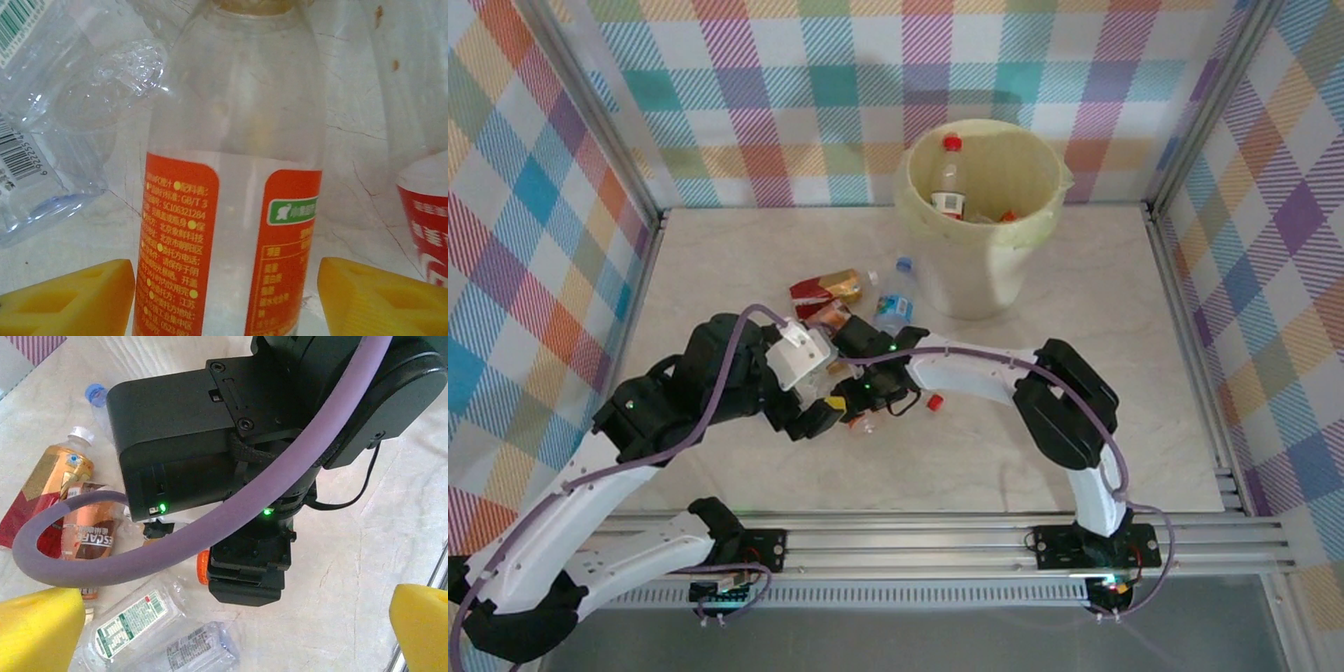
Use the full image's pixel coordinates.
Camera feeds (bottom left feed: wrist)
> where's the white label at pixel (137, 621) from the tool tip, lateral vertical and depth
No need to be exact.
9 cm to the left, 18 cm down and 14 cm forward to reach the white label at pixel (137, 621).
